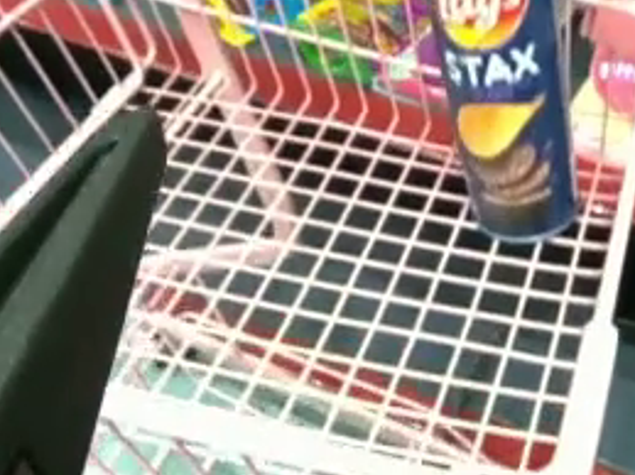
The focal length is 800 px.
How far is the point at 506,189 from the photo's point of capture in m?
0.431

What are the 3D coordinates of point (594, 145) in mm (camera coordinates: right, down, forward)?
(230, -75, 632)

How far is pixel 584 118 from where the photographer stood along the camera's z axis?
649mm

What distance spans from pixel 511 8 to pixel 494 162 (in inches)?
3.67

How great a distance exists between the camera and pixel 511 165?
1.374 feet

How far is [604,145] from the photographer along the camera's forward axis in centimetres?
61.9

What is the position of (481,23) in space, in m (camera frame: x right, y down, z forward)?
(0.078, -0.100, 0.361)

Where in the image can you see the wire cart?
(349, 250)

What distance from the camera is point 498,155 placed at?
415 millimetres

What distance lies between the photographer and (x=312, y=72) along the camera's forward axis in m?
0.737

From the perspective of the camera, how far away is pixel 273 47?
75.7cm

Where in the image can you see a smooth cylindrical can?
(491, 30)

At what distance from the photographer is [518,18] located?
35.9cm
